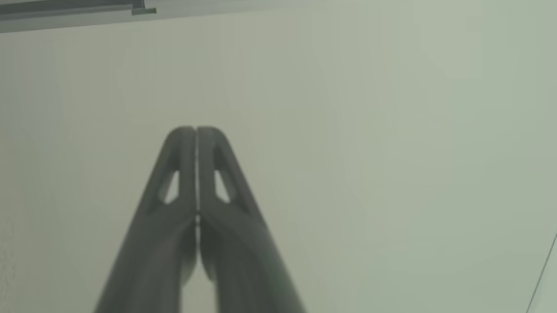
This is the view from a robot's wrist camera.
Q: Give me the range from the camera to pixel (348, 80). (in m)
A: 0.755
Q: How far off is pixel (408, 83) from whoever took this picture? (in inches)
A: 30.6
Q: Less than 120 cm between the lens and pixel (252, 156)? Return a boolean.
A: true
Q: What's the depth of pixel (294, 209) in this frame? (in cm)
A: 87.9
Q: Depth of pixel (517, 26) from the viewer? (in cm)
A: 75.4
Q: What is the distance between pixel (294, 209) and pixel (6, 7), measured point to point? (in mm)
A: 575
